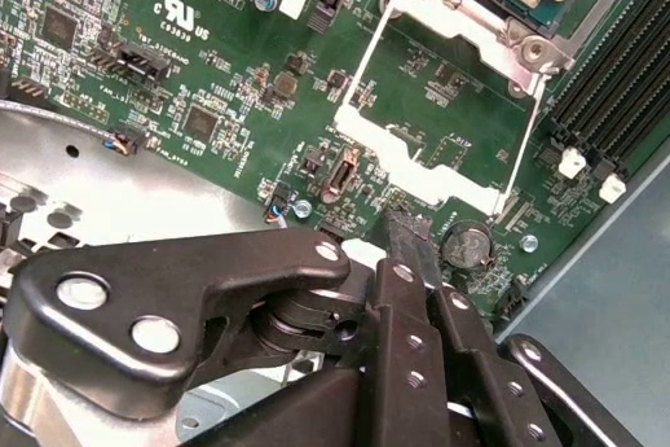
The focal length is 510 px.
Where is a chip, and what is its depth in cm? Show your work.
Pixel: (58, 30)
Edges: (53, 45), (64, 13)
Size in pixels = sqrt((64 - 53)**2 + (45 - 13)**2) = 34 px
True size ~ 1.2 cm
Distance from the camera = focal length * true size / size in pixels = 510 * 1.2 / 34 = 18.0 cm
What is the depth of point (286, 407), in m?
0.07
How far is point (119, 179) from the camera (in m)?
0.23
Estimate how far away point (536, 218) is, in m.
0.22
